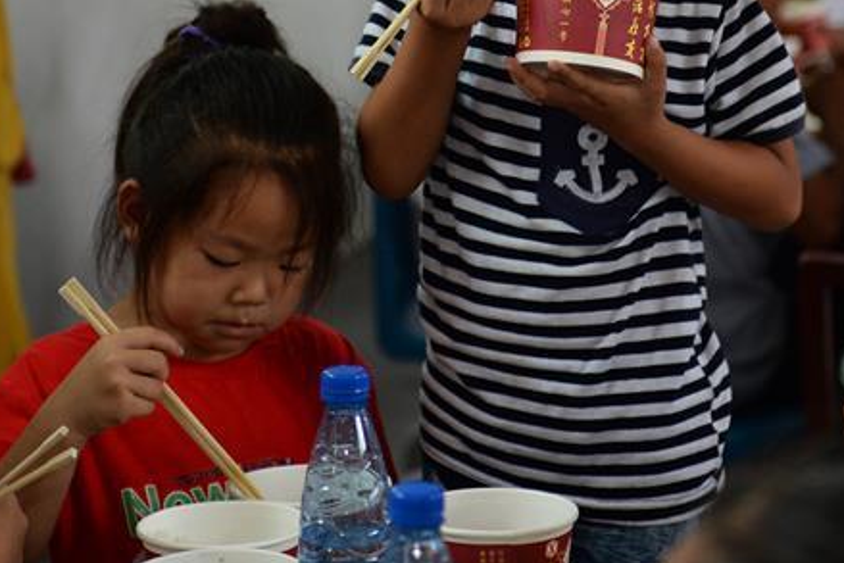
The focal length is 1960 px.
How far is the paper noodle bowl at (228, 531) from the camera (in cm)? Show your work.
Edges: (136, 528), (299, 525)
Physical size ≈ 13.2 cm
Size in the image = √((299 - 136)² + (528 - 525)²) = 163 px
Distance = focal length · physical size / size in the image = 1960 · 13.2 / 163 = 158.7 cm
